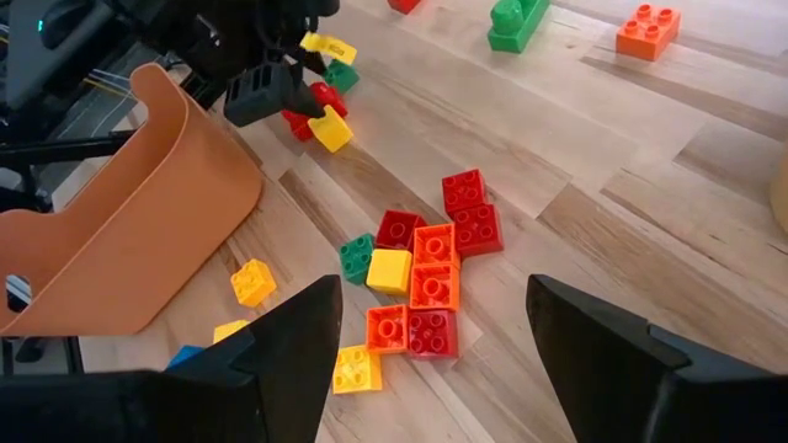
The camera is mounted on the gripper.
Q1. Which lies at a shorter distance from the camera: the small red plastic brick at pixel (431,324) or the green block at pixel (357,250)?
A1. the small red plastic brick

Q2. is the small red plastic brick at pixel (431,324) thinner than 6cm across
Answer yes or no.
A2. yes

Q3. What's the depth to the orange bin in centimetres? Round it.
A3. 35cm

